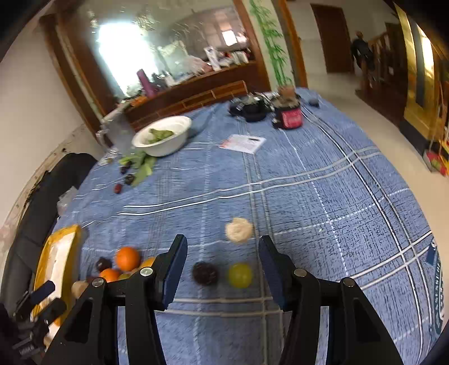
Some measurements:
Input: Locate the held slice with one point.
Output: Held slice not visible
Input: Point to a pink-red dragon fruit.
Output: No pink-red dragon fruit visible
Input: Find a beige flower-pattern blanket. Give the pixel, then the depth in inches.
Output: No beige flower-pattern blanket in view
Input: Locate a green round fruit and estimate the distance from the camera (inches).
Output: (239, 274), 6in
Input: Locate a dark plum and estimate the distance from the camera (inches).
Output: (205, 273), 6in
